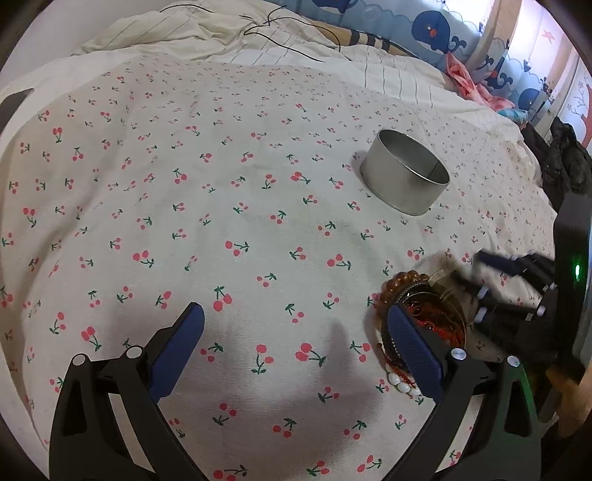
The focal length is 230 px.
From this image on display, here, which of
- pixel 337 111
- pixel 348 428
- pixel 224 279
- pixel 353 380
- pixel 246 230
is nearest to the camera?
pixel 348 428

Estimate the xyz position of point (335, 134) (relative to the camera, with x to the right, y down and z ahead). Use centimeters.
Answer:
(5.6, -14.5, 28.2)

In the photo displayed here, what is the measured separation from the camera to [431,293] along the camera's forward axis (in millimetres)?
158

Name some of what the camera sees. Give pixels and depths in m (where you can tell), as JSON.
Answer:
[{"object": "brown bead bracelet", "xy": [400, 285]}, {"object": "round silver metal tin", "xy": [403, 178], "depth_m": 0.196}, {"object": "cherry-print bedsheet", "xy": [222, 222], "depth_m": 0.174}]

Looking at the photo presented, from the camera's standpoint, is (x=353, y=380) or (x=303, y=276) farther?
(x=303, y=276)

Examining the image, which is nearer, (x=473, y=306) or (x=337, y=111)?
(x=473, y=306)

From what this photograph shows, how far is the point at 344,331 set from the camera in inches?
5.65

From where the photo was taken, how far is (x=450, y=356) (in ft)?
0.201

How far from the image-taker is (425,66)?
64.2 cm

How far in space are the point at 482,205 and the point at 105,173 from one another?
509 millimetres

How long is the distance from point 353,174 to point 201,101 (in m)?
0.228

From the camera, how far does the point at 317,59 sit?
19.27 inches

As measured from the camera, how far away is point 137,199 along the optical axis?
6.67 inches

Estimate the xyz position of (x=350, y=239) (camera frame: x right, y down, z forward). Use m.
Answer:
(0.046, -0.002, 0.186)

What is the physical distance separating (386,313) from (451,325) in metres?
0.060

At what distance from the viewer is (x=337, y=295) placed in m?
0.160

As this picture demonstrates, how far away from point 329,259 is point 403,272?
0.218ft

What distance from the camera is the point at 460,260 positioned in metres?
0.196
